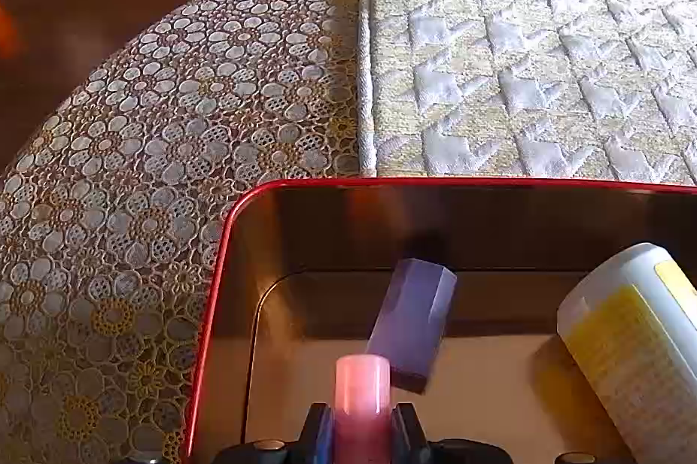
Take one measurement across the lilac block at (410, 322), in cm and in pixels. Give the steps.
True span ≈ 2.2 cm
Edges: (379, 313), (442, 333)
Span in the image = √((442 - 379)² + (333 - 313)²) = 66 px
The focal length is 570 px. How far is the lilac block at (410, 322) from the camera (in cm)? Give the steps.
Depth = focal length · true span / span in the image = 570 · 2.2 / 66 = 19.0 cm
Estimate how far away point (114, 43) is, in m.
1.14
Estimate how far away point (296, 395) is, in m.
0.19
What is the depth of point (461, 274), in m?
0.20
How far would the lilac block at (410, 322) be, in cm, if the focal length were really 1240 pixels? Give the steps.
Depth = focal length · true span / span in the image = 1240 · 2.2 / 66 = 41.3 cm
